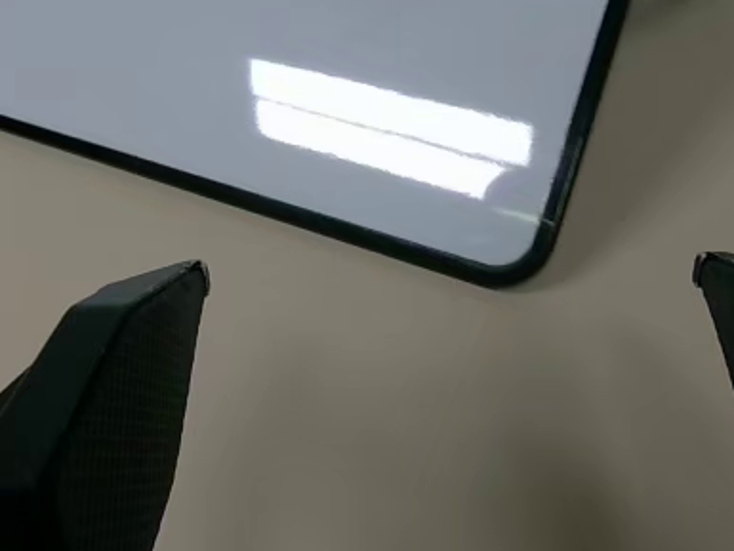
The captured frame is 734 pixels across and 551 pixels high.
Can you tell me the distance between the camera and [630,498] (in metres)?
0.15

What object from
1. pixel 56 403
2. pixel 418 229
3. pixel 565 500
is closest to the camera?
pixel 56 403

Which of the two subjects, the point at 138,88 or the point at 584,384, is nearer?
the point at 584,384

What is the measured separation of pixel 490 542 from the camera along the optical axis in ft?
0.49

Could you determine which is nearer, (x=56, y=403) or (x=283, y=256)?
(x=56, y=403)

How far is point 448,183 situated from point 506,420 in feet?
0.21

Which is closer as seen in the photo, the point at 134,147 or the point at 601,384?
the point at 601,384

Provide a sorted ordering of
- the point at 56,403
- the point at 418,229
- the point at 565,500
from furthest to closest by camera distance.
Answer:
the point at 418,229, the point at 565,500, the point at 56,403

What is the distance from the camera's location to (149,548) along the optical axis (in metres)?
0.08

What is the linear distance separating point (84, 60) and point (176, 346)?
183mm

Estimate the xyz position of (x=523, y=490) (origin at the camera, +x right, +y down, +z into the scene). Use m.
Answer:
(0.031, 0.043, 0.154)

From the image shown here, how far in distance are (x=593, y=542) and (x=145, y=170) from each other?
0.17m

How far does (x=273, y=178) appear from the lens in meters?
0.21

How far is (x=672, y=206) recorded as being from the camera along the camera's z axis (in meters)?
0.20

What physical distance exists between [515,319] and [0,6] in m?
0.21

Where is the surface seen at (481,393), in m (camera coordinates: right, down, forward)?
(0.026, 0.027, 0.173)

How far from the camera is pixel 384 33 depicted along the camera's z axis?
0.20 m

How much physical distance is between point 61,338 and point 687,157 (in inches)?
7.41

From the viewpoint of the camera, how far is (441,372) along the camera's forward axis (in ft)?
0.59

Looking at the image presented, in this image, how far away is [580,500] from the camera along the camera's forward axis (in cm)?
15.0

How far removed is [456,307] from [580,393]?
0.04 metres

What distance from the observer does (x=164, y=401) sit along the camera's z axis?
0.289 ft

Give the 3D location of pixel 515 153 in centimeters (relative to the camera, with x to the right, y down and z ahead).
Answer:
(3.8, -3.1, 18.9)
